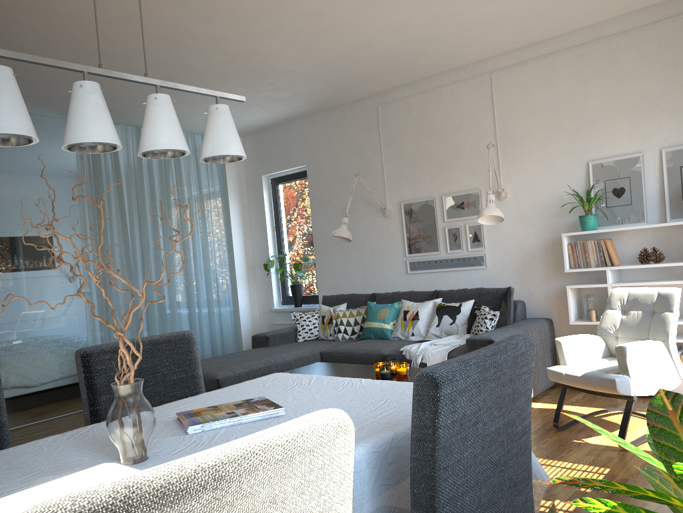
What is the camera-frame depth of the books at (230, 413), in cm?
170.5
